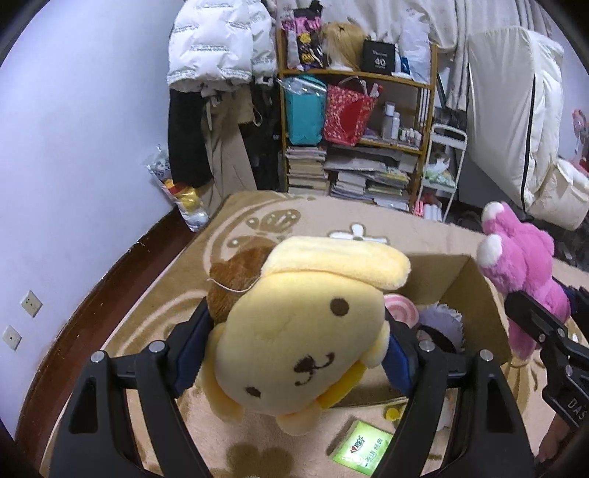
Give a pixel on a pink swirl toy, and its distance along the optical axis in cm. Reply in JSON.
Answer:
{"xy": [401, 309], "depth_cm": 23.3}

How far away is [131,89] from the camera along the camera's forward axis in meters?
0.66

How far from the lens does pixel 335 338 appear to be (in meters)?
0.07

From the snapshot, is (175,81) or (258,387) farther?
(175,81)

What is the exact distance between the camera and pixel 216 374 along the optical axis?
0.08 m

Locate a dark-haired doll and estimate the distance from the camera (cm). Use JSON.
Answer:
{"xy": [441, 327], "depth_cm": 20.9}

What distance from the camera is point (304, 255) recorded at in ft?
0.26

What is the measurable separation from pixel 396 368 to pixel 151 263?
4.100 ft

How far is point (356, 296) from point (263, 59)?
0.96 meters

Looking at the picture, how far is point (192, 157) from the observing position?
89.8cm

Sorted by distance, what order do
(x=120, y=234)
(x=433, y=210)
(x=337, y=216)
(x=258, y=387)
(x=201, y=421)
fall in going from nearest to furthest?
(x=258, y=387)
(x=201, y=421)
(x=337, y=216)
(x=120, y=234)
(x=433, y=210)

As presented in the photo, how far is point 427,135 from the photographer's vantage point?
81.2 centimetres

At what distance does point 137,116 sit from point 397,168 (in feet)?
4.30

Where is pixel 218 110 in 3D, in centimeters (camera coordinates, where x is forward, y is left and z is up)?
(83.6, 31.6, 56.3)

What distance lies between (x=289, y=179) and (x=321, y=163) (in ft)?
0.63

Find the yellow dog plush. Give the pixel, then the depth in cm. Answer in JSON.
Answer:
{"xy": [301, 330], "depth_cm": 7.0}

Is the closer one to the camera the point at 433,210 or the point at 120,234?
the point at 120,234

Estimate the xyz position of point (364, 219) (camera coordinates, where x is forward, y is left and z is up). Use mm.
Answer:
(475, -160, 45)

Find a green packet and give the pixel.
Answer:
(362, 450)

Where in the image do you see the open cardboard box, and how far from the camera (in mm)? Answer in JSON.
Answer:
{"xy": [465, 286], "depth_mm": 219}

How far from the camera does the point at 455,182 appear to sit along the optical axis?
2.845 feet

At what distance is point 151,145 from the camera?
2.941 ft

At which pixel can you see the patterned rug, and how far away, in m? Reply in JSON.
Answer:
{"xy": [257, 227], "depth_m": 0.474}
